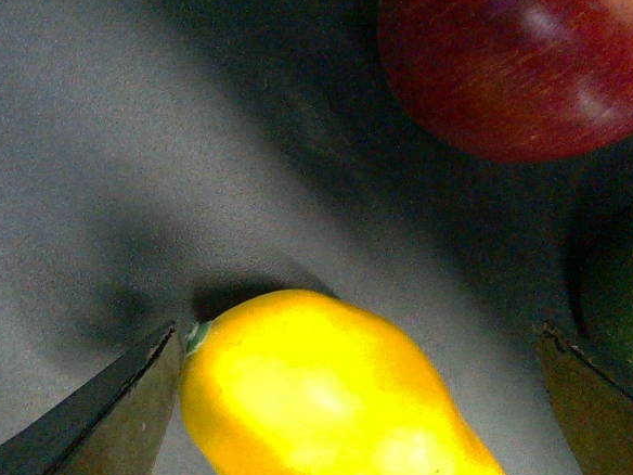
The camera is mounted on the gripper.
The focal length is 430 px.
From where this photo was taken, how far away is the spot at pixel [311, 451], in inches? 3.6
What is the depth value of the spot at pixel [178, 61], in inches? 5.0
the depth at the spot at pixel [8, 11], in inches? 4.4
Find the depth of the spot at pixel [271, 42]. (in inches) 5.3
Is the spot at pixel [142, 128] nearer the camera than the spot at pixel [546, 65], or is it the reverse? spot at pixel [546, 65]
camera to the spot at pixel [521, 69] distance pls
(in inches) 3.5
I want to know how far the spot at pixel [271, 42] is from the spot at pixel [142, 128]. (in inches) 1.9
I'd like to know the distance between the spot at pixel [311, 451] and the spot at pixel [521, 69]. (in inches) 3.6
